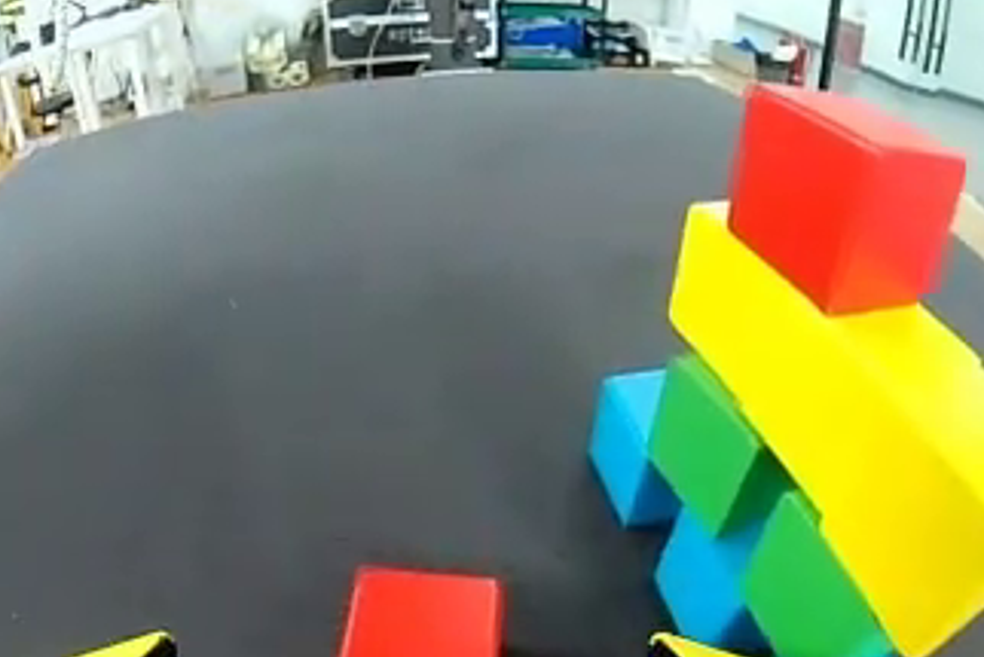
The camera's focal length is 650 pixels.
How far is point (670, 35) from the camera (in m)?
3.787
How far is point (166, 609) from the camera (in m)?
0.153
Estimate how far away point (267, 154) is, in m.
0.393
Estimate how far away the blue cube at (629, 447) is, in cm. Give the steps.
True size ~ 4.1 cm
Edges: (621, 373), (639, 528)
Apparent size = sqrt((639 - 621)**2 + (528 - 373)**2) = 156 px
Distance from the camera = focal length * true size / apparent size = 650 * 4.1 / 156 = 17.1 cm
